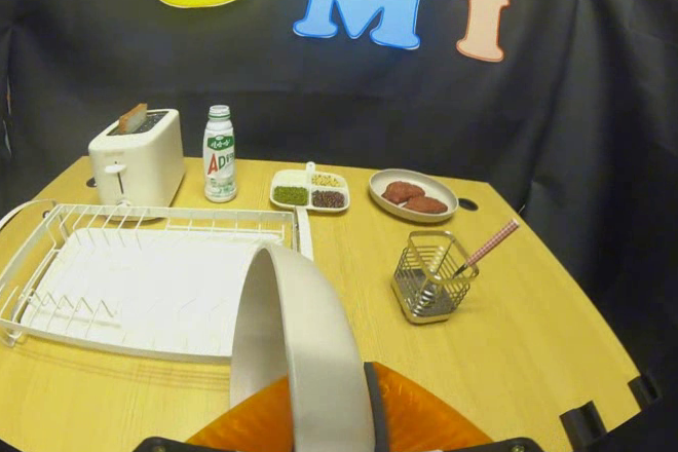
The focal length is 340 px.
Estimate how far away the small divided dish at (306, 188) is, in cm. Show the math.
True span ≈ 15.9 cm
Edges: (271, 181), (348, 191)
Span in pixels = √((348 − 271)² + (191 − 181)²) = 78 px
Depth = focal length × true span ÷ span in pixels = 340 × 15.9 ÷ 78 = 69.3 cm
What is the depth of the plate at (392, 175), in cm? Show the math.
True span ≈ 19.1 cm
Edges: (369, 185), (457, 207)
Span in pixels = √((457 − 369)² + (207 − 185)²) = 91 px
Depth = focal length × true span ÷ span in pixels = 340 × 19.1 ÷ 91 = 71.4 cm
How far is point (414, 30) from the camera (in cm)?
74.5
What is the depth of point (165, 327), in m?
0.34
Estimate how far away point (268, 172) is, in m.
0.74
